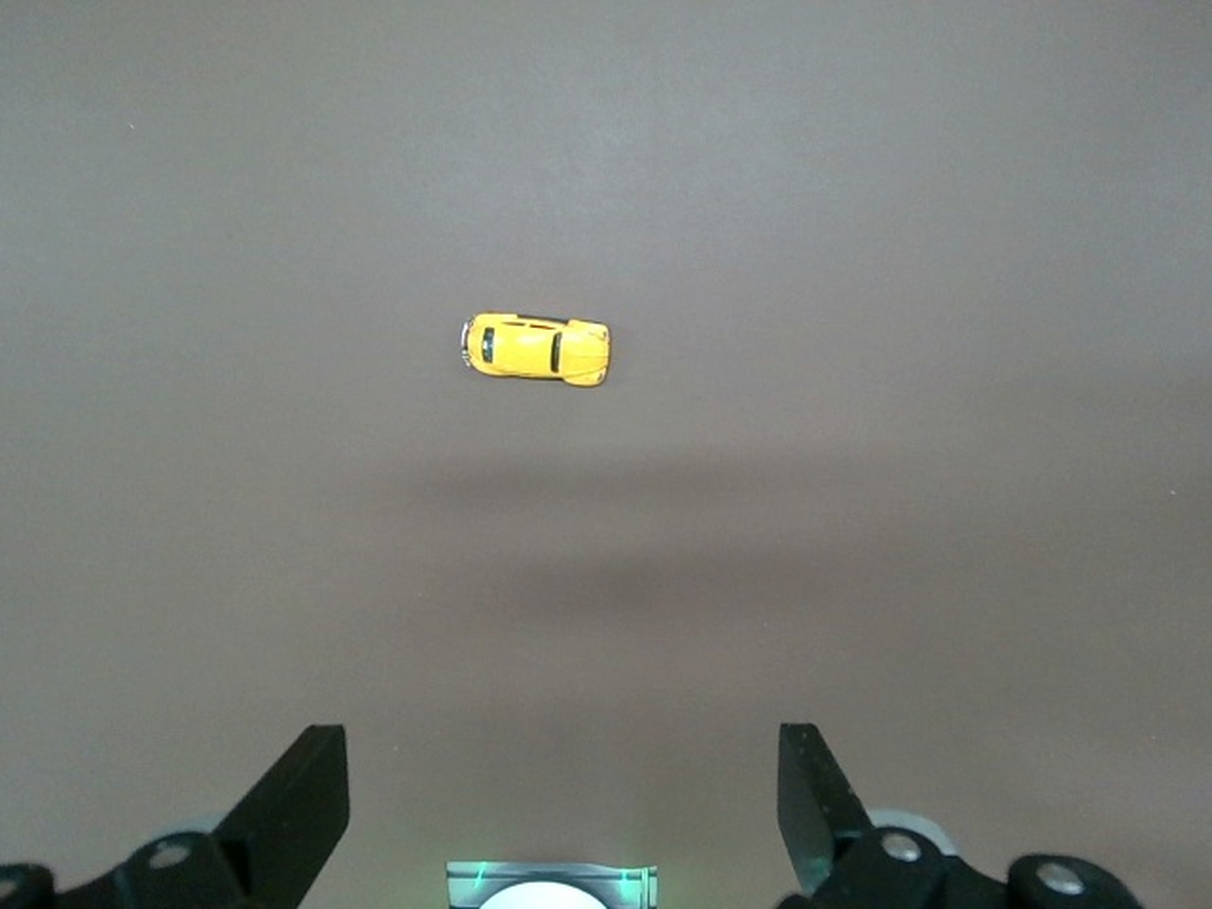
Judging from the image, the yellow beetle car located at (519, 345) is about 11.0 centimetres long.
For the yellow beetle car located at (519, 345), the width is 4.5 centimetres.
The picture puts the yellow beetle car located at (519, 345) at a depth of 52.7 centimetres.
